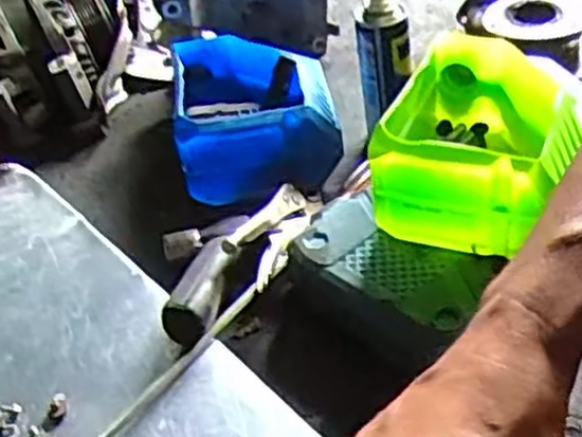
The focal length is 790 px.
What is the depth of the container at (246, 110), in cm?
82.3
